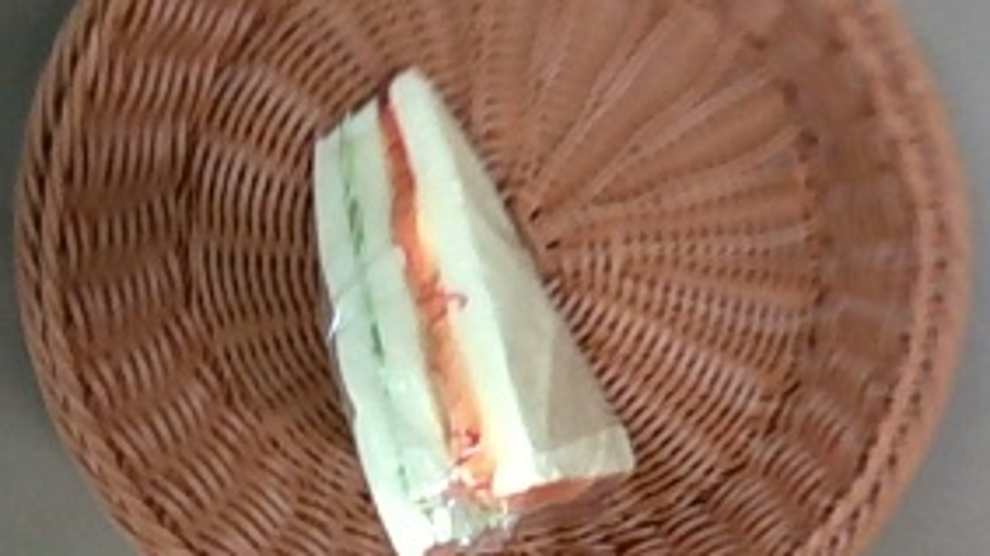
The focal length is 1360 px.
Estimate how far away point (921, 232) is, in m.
0.414
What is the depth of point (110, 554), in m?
0.502
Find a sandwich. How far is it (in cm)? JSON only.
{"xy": [449, 323], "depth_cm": 38.7}
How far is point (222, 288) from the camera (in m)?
0.470
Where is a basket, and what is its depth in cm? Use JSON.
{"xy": [739, 117], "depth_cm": 45.1}
